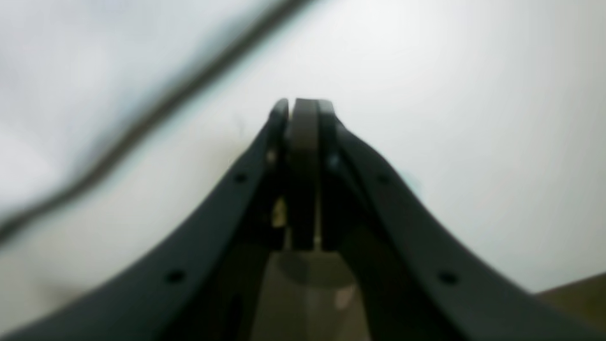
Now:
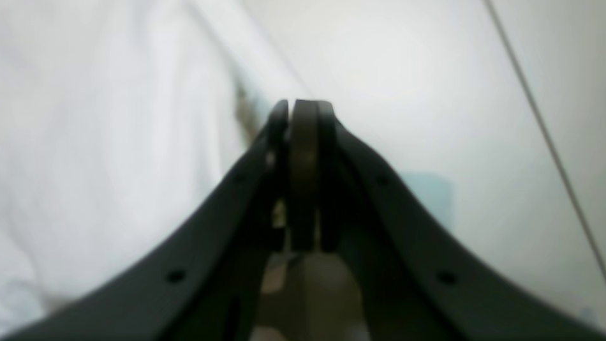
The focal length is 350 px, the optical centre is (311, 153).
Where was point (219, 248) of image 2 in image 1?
on the gripper
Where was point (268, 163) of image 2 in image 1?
on the gripper
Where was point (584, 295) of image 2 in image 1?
out of view
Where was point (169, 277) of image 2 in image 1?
on the gripper
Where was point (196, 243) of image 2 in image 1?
on the gripper
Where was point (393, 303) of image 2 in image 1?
on the gripper
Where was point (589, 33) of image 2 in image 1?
out of view
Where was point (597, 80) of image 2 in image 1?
out of view
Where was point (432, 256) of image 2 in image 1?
on the gripper
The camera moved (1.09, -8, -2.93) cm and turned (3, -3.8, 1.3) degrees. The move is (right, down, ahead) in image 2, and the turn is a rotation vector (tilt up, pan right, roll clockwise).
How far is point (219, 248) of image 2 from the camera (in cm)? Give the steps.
Match in image 1: it moves with the camera, so can't triangulate
Depth by eye ≈ 6.5 cm
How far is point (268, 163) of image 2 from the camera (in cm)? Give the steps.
Match in image 1: it moves with the camera, so can't triangulate
Depth by eye ≈ 9.1 cm
